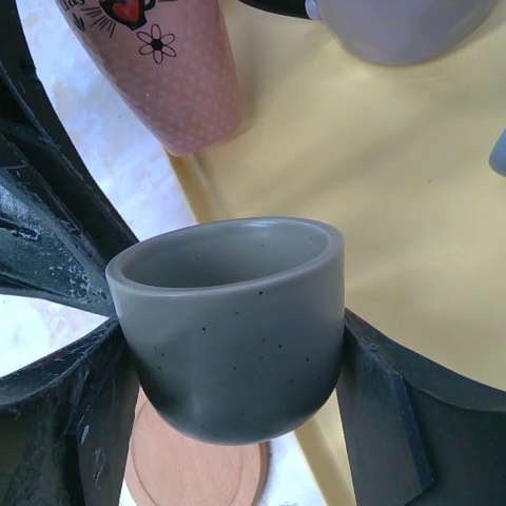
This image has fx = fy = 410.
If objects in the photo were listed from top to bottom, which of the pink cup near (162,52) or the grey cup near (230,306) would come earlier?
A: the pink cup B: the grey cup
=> A
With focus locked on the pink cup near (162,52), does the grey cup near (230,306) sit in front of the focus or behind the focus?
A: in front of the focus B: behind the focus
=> A
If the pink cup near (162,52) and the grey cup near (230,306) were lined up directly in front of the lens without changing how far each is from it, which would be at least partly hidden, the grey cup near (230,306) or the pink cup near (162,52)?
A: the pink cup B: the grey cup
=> A
